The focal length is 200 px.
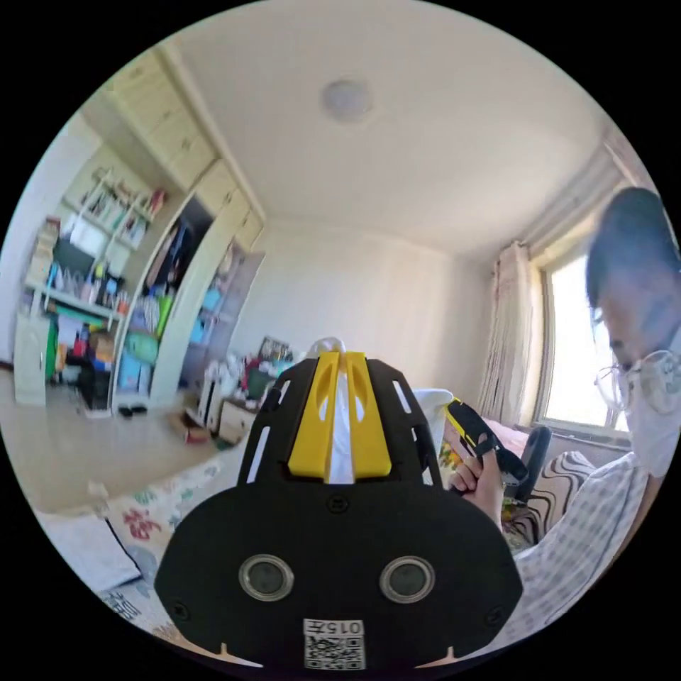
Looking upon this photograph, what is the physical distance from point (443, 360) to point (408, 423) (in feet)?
8.206

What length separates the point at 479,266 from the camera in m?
2.428

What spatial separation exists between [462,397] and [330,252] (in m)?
2.549

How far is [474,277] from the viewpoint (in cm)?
240.0

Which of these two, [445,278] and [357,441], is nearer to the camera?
[357,441]

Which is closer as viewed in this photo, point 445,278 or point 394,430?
point 394,430

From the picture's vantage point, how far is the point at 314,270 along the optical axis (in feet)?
8.159

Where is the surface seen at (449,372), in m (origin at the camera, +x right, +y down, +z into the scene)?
(1.291, 0.321, 2.245)

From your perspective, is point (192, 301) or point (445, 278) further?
point (445, 278)

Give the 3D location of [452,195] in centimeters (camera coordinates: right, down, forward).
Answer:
(110.5, -155.5, 150.6)

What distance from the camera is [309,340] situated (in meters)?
2.335

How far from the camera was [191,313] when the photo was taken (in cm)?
189.8

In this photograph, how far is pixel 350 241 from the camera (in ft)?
8.309

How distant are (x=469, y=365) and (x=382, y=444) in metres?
2.695

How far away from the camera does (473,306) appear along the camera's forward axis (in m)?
2.343

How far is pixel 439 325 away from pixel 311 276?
175.5 cm

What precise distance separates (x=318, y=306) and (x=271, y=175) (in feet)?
5.729

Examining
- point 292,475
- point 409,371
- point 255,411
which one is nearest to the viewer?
point 292,475

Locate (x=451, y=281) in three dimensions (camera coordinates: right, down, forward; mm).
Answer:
(1459, -895, 2405)

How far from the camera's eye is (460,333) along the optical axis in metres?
2.301

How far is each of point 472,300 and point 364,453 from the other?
2.952 m

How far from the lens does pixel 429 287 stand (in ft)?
7.876

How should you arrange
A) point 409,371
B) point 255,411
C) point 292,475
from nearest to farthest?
point 292,475, point 255,411, point 409,371
